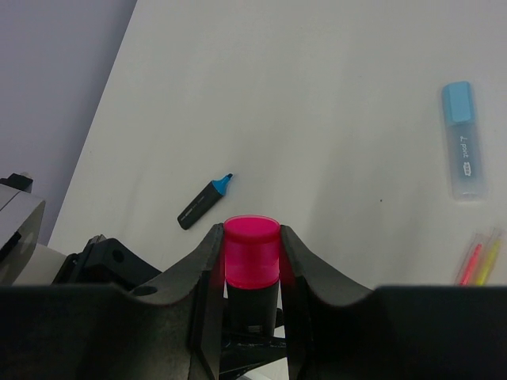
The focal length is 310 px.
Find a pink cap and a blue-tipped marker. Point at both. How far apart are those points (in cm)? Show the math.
Pink cap: at (252, 243), depth: about 13.4 cm
Blue-tipped marker: at (215, 190), depth: about 39.7 cm
Gap across the image: about 5.6 cm
Depth gap = 39.7 - 13.4 = 26.3 cm
Total distance = sqrt(gap across the image^2 + depth gap^2) = sqrt(5.6^2 + 26.3^2) = 26.9 cm
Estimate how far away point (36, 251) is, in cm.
15.4
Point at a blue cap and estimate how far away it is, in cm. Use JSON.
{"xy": [456, 94], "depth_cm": 29.2}
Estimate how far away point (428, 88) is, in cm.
32.1
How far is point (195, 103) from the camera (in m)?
0.477
